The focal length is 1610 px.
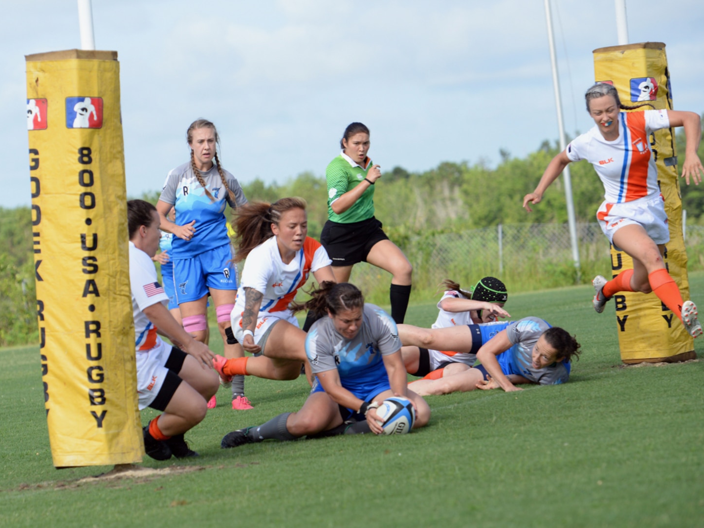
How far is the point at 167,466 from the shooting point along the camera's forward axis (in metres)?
9.24

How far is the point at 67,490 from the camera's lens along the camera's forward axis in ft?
27.4

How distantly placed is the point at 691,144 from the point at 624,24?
9.36 feet

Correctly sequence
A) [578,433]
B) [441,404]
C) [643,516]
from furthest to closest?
[441,404], [578,433], [643,516]

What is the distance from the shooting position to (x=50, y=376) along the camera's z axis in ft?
28.1

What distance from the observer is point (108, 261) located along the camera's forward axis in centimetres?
853

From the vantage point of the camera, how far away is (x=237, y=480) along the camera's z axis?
7.85m

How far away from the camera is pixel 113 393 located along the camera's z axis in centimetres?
856

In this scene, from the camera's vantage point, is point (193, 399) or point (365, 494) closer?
point (365, 494)

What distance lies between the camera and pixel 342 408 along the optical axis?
10.6 meters

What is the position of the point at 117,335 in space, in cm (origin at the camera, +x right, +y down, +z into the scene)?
(-125, 38, 857)

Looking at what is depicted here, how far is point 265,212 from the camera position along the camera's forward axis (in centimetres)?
1156

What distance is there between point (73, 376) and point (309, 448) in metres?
1.58

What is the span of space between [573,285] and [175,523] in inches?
1395

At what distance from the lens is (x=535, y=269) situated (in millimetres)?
42895

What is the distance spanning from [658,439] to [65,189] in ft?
10.8

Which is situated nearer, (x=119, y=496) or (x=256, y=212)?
(x=119, y=496)

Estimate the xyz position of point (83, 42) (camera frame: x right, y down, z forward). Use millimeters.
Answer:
(-1438, -1187, 8597)

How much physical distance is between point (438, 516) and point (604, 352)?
958 centimetres

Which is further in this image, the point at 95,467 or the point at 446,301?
the point at 446,301

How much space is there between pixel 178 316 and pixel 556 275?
2734cm

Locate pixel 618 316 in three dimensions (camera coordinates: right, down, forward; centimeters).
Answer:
(222, 43, 1338)

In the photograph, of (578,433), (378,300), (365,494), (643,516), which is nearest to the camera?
(643,516)
